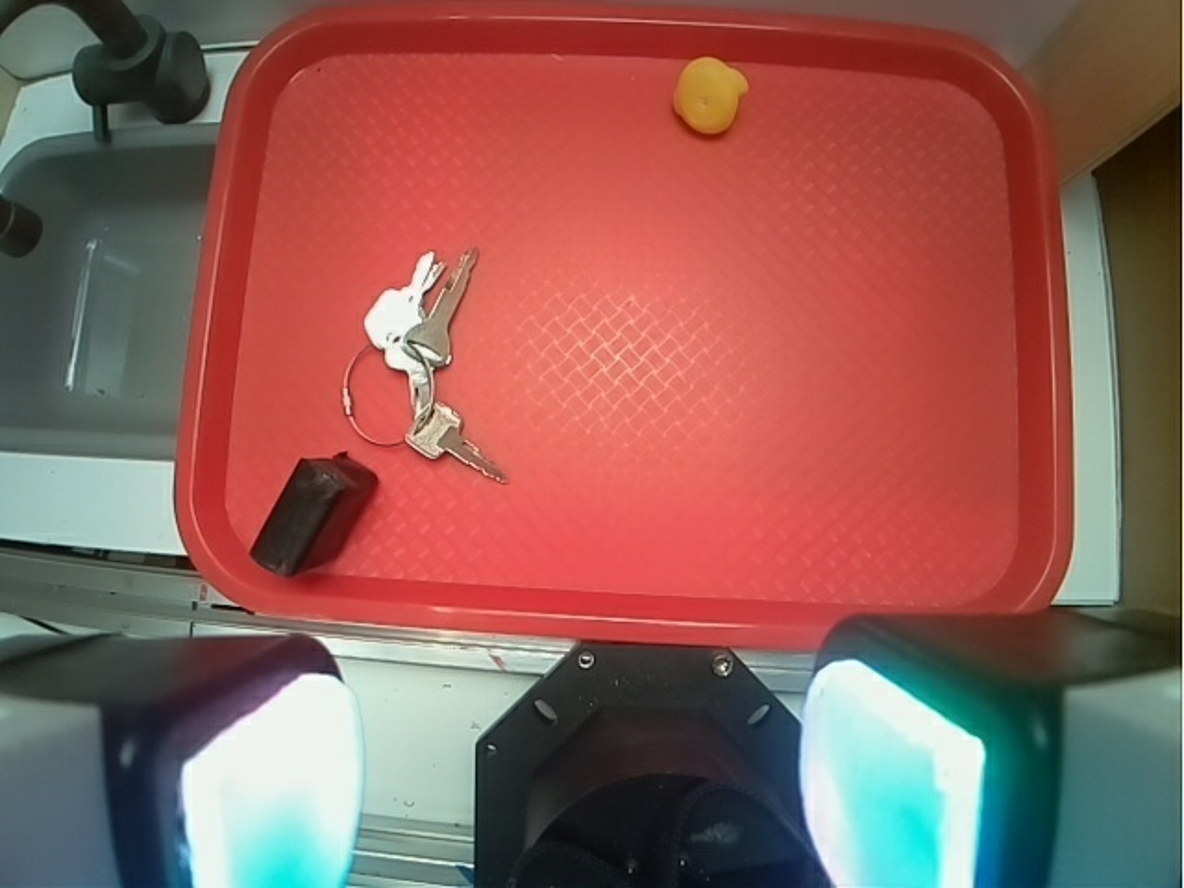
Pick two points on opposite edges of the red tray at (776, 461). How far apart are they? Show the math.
Actual size: about 42.8 cm
Opposite edges: (196, 301), (1066, 345)
Size in pixels = sqrt((1066 - 196)^2 + (345 - 301)^2) = 871 px
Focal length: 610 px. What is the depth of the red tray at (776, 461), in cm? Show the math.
Distance = focal length * actual size / size in pixels = 610 * 42.8 / 871 = 30.0 cm
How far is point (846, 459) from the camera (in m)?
0.29
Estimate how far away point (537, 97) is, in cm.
31.3
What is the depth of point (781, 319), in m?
0.30
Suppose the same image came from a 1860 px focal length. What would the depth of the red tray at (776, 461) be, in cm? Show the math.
Distance = focal length * actual size / size in pixels = 1860 * 42.8 / 871 = 91.4 cm
